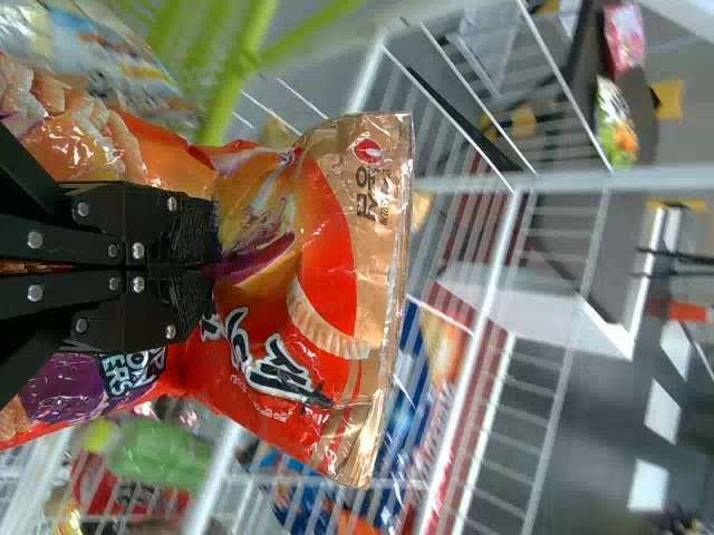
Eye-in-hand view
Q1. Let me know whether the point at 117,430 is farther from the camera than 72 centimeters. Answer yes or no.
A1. No.

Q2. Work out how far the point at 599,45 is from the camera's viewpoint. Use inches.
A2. 43.3 inches.

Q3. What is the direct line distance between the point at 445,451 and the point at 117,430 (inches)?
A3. 13.4 inches.

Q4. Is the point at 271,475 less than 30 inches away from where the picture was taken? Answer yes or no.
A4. Yes.

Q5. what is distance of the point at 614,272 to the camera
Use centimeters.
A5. 135.2 centimeters.

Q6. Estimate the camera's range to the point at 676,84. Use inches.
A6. 59.1 inches.

